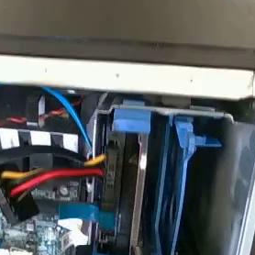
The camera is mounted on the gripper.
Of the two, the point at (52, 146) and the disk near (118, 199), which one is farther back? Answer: The point at (52, 146) is further away.
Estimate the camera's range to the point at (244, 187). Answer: 17.7 cm from the camera.
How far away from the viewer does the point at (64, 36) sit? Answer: Maybe 13.9 cm.
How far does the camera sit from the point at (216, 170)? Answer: Its depth is about 21.2 cm.
